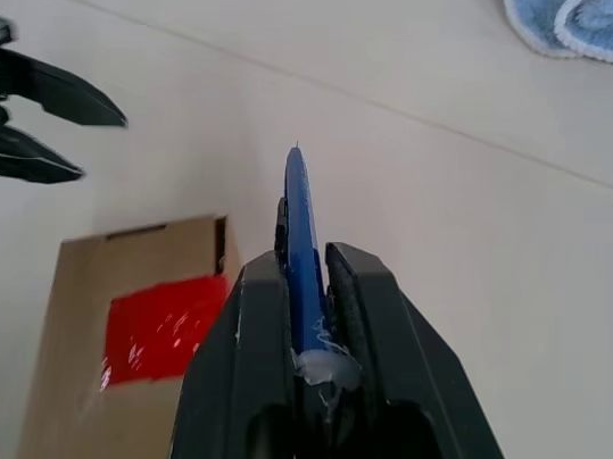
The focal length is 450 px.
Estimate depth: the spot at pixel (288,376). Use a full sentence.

Seen from the camera, the spot at pixel (288,376) lies at a depth of 5.8 cm.

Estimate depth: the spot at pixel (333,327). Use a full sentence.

Seen from the camera, the spot at pixel (333,327) lies at a depth of 7.1 cm.

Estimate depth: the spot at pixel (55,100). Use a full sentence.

Seen from the camera, the spot at pixel (55,100) lies at a depth of 23.0 cm.

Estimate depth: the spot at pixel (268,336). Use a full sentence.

Seen from the camera, the spot at pixel (268,336) lies at a depth of 6.3 cm.

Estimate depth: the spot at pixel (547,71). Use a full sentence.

Seen from the camera, the spot at pixel (547,71) lies at a depth of 36.7 cm.

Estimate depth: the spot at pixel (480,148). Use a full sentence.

Seen from the camera, the spot at pixel (480,148) lies at a depth of 33.1 cm.

